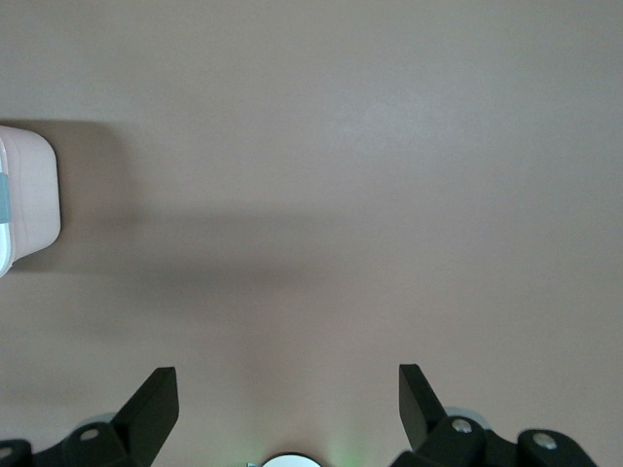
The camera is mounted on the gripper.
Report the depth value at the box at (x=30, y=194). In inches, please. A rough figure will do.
21in from the camera.
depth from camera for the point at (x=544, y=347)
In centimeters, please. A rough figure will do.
64cm from the camera.
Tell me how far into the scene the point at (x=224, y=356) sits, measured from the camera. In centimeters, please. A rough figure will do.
It's about 68cm away.
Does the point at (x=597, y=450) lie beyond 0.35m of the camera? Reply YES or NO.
YES
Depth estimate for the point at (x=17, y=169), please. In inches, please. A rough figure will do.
Roughly 20in from the viewpoint.
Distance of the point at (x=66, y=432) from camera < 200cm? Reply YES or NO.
YES
